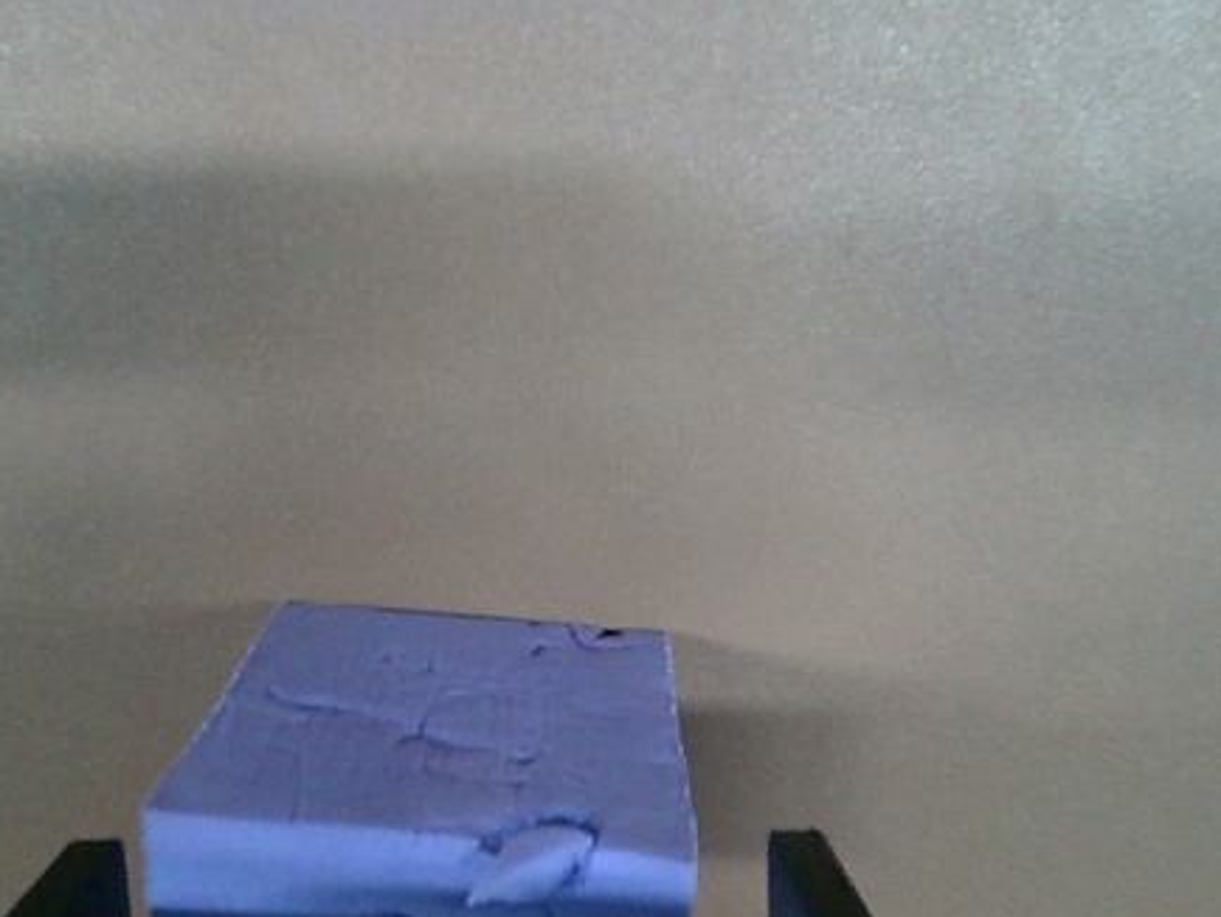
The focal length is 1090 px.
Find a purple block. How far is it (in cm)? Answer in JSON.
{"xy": [420, 834], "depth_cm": 11.8}
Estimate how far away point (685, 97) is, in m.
0.151
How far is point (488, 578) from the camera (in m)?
0.171
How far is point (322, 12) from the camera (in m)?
0.150
